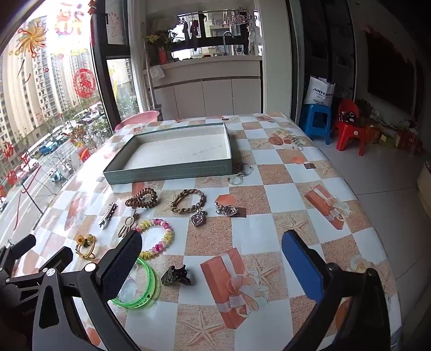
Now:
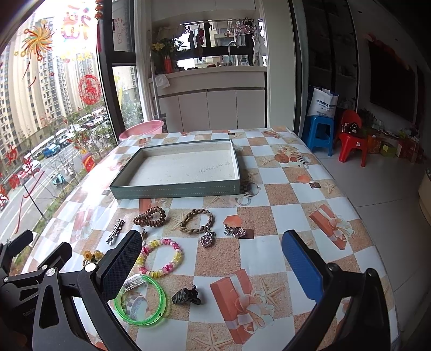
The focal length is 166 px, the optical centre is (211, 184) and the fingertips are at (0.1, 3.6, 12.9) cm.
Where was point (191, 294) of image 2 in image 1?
[180, 274]
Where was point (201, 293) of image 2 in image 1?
[191, 273]
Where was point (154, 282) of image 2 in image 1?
[144, 263]
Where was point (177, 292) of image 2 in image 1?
[166, 272]
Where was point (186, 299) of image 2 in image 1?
[174, 278]
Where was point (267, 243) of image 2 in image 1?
[260, 222]
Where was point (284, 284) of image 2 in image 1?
[278, 264]
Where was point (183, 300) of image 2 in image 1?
[171, 280]
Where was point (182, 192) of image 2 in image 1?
[174, 173]
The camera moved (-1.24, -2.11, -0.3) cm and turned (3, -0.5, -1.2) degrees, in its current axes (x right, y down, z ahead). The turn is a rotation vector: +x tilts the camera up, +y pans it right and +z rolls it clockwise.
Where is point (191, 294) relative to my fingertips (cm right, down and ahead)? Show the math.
Same point in image 1: (180, 274)
Lens distortion: too large to triangulate
Estimated depth ≈ 16.2 cm
Right of the camera ≈ -2.2 cm
Down from the camera ≈ 12.8 cm
From the fingertips = (right, down, depth) - fingertips = (-2.2, 12.8, 16.2) - (0.1, 3.6, 12.9) = (-2.3, 9.2, 3.3) cm
If I closed now, would that point be between the fingertips? no
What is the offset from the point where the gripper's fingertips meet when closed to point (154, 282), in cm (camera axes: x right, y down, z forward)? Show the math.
Same point in image 1: (144, 263)
Lens distortion: large, but it mostly cancels out here
With the camera's turn undone = (144, 263) rotated by (-3, 0.5, 1.2) degrees = (142, 272)
Disparity in x = 142 - 154 = -12 px
Pixels from centre = 142 - 211 = -69 px
Depth = (focal length × move right - pixels from centre × move ahead) / disparity = (166 × (-1.24) - (-69) × (-0.3)) / (-12) = (-205.84 - 20.7) / (-12) = -226.54 / (-12) = 18.9 cm
Right of the camera ≈ -7.7 cm
Down from the camera ≈ 13.4 cm
From the fingertips = (right, down, depth) - fingertips = (-7.7, 13.4, 18.9) - (0.1, 3.6, 12.9) = (-7.8, 9.8, 6.0) cm
If I closed now, would that point be between the fingertips? no
